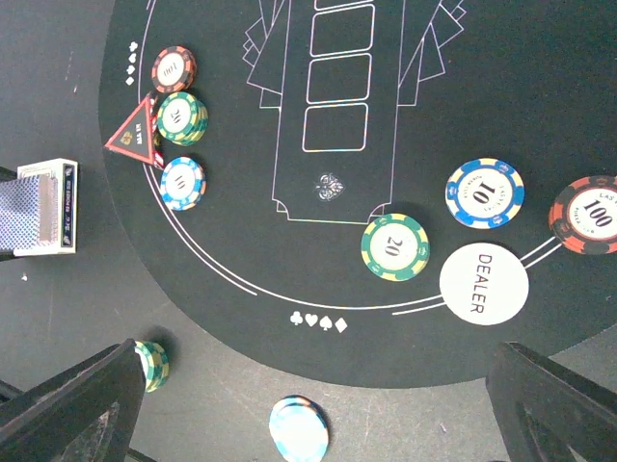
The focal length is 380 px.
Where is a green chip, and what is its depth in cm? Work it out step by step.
Location: (395, 245)
Endpoints: (371, 223), (420, 272)
Size in the image = sqrt((420 - 371)**2 + (272 - 223)**2) = 69 px
Physical size ~ 4.0 cm
Depth = focal length * physical size / size in the image = 380 * 4.0 / 69 = 22.0 cm
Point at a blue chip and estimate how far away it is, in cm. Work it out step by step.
Location: (485, 192)
Endpoints: (484, 158), (484, 228)
Size in the image = 228 - 158 = 70 px
Physical size ~ 4.0 cm
Depth = focal length * physical size / size in the image = 380 * 4.0 / 70 = 21.7 cm
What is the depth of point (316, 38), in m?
0.27
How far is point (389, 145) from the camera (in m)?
0.25
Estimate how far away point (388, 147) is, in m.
0.25
